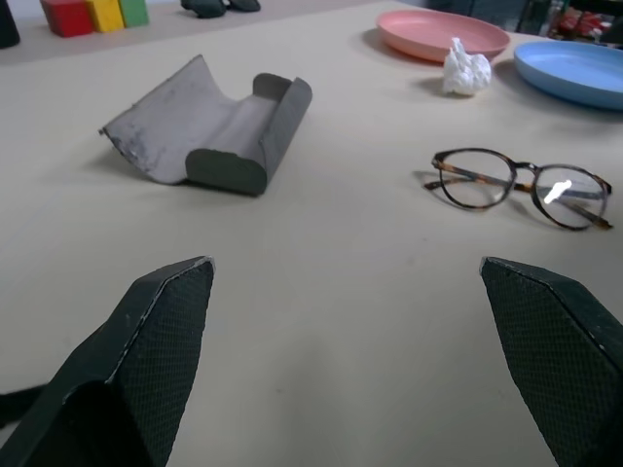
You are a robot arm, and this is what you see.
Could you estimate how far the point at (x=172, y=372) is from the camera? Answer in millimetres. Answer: 73
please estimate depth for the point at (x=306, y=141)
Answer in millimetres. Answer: 327
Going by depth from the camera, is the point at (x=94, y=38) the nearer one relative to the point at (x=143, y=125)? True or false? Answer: False
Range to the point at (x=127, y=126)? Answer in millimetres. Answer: 259
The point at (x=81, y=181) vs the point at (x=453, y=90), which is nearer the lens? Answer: point at (x=81, y=181)
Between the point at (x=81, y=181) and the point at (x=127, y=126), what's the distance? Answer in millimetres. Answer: 50
